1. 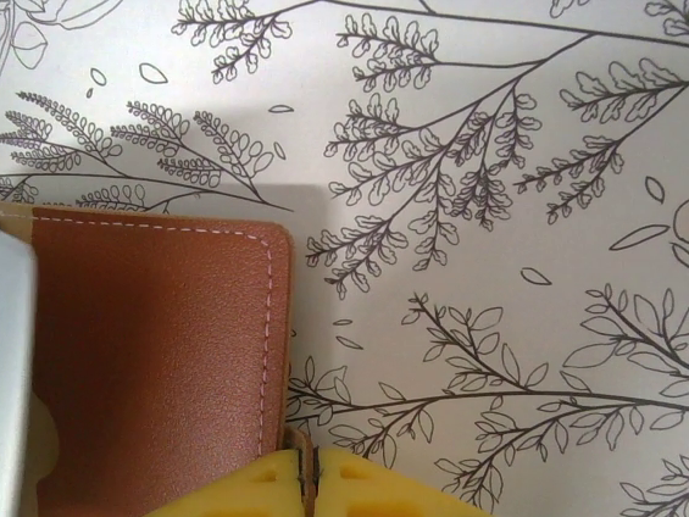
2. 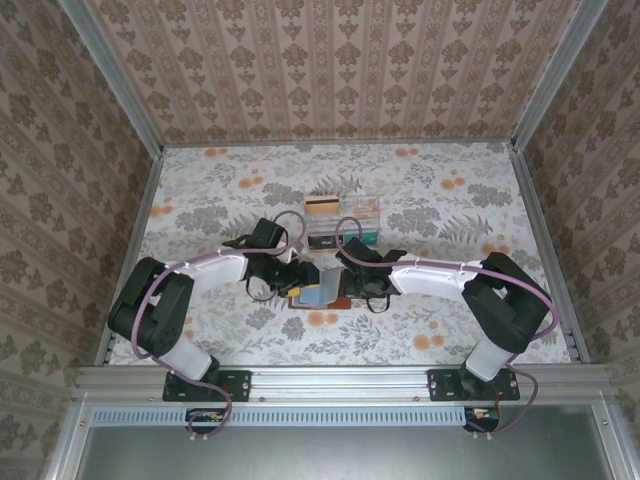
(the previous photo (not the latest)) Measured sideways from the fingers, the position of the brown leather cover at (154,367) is 32mm left.
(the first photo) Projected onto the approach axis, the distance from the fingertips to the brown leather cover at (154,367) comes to 15mm.
